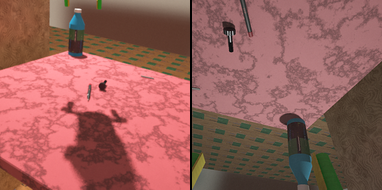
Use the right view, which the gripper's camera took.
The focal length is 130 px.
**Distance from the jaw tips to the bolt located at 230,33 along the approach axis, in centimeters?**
20.4 centimeters or so.

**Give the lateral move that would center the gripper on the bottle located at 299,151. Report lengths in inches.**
3.6 inches to the right, approximately.

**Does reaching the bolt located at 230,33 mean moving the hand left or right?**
It's left for the bolt located at 230,33.

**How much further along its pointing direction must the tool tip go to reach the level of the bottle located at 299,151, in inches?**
Something like 8.0 inches.

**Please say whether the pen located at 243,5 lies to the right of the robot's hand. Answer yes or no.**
No

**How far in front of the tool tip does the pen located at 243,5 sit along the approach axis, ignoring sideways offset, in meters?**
0.203 meters forward.

